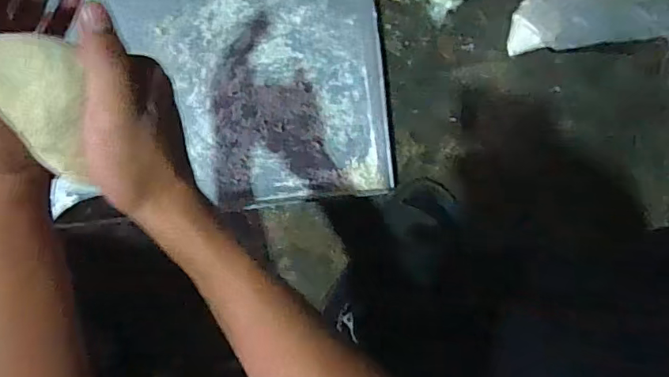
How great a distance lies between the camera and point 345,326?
0.61 metres

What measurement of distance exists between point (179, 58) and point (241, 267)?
17.75 inches

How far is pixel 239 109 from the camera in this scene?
683 millimetres

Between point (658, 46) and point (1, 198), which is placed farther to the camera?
point (658, 46)

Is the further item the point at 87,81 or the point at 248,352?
the point at 248,352

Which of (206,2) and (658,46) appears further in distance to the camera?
(658,46)

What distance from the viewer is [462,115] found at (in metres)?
0.77

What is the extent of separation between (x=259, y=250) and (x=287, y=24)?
31.9 cm

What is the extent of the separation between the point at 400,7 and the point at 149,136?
0.57m

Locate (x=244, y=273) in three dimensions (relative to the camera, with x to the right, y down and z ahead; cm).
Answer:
(-5.5, 5.1, 30.3)

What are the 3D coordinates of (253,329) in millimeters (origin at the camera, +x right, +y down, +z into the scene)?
(-51, 85, 311)

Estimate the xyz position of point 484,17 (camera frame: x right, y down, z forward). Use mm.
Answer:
(218, -256, 765)

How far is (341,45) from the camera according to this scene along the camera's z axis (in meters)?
0.72

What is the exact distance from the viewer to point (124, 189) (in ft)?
0.92

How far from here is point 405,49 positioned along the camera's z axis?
0.74 m

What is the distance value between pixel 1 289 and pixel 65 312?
0.143 feet

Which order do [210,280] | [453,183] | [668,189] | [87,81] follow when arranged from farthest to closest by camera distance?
[668,189]
[453,183]
[210,280]
[87,81]

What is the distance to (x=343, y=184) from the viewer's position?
2.340 ft

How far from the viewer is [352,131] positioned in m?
0.72

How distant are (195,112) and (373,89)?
0.25 metres

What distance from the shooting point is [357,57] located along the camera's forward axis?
0.72 meters

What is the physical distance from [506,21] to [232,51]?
1.370 ft

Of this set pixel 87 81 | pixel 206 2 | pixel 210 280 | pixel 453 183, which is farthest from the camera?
pixel 453 183
